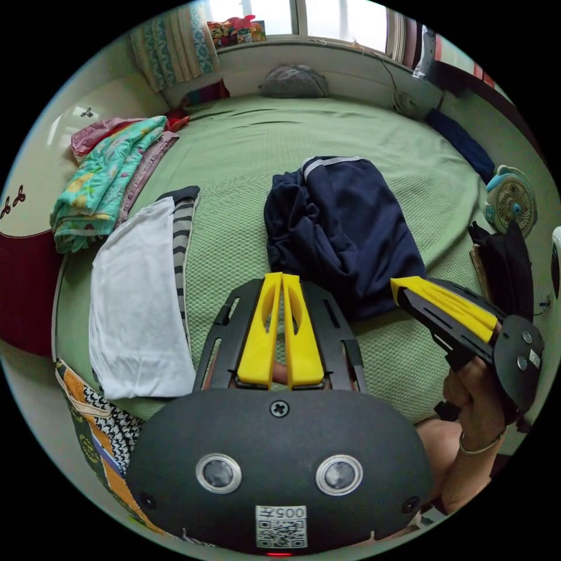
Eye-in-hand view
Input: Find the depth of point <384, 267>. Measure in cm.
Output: 24.2
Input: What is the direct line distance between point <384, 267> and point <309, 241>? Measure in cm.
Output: 13.5
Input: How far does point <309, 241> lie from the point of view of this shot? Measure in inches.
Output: 9.3
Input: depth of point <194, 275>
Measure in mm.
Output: 270
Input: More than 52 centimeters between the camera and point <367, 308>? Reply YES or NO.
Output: NO
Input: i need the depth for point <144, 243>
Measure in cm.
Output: 27.3
